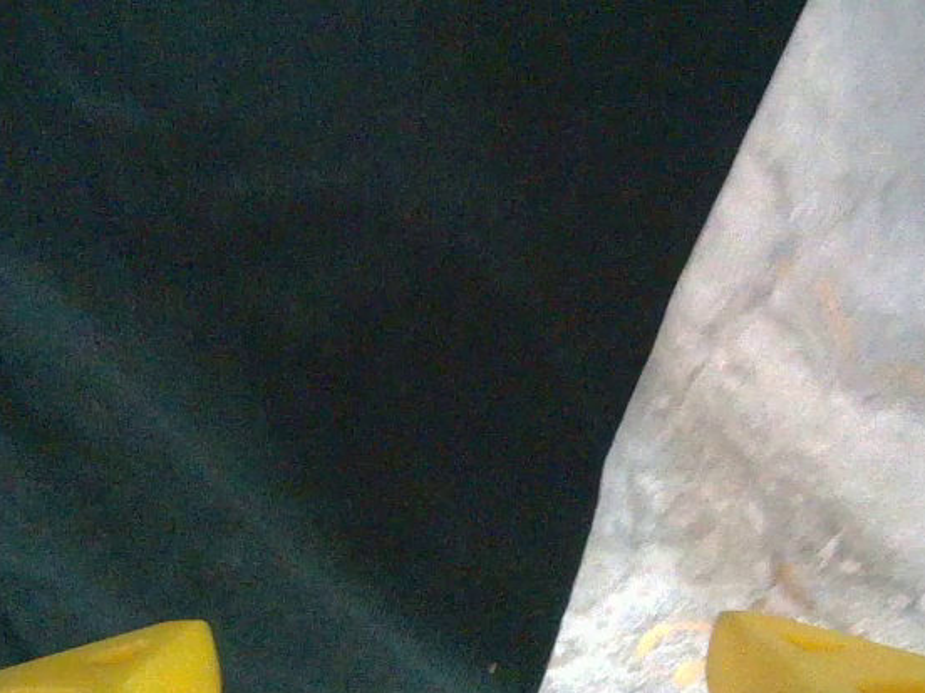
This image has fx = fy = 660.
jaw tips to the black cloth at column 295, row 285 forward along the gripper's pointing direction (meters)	0.039
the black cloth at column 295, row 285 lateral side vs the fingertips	left
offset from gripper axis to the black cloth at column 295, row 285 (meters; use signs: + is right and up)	[-0.028, 0.043]
